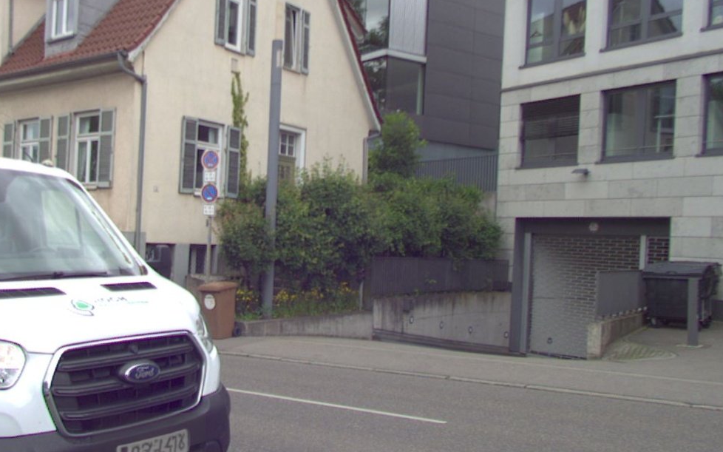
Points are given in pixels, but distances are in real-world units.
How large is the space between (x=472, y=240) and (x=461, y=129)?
44.8ft

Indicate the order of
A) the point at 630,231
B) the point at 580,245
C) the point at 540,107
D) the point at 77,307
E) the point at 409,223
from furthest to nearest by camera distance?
the point at 580,245, the point at 540,107, the point at 630,231, the point at 409,223, the point at 77,307

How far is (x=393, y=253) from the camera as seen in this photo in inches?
836

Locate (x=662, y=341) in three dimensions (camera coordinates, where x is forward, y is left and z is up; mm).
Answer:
(16381, -5951, -2286)

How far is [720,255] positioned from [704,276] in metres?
2.48

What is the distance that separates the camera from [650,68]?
21577 mm

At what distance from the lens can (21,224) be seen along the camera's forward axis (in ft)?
17.1

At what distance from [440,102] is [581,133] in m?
9.97

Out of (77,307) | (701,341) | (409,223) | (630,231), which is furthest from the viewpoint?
(630,231)

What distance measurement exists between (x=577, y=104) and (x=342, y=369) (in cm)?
1485

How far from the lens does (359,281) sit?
18.1 m

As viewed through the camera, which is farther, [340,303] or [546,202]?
[546,202]

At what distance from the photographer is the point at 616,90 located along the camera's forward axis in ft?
74.0

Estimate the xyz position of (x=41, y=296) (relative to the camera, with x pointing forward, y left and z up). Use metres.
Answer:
(4.22, 1.93, -0.42)

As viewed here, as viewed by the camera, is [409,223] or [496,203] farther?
[496,203]

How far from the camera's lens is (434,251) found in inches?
871

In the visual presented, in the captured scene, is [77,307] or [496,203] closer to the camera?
[77,307]

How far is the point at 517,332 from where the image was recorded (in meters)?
24.6

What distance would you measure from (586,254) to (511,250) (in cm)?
295

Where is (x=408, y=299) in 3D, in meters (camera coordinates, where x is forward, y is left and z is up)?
(19.71, -1.16, -1.86)

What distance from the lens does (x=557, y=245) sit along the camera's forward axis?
84.1 feet

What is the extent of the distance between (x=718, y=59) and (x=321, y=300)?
1150cm

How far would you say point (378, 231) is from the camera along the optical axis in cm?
1814
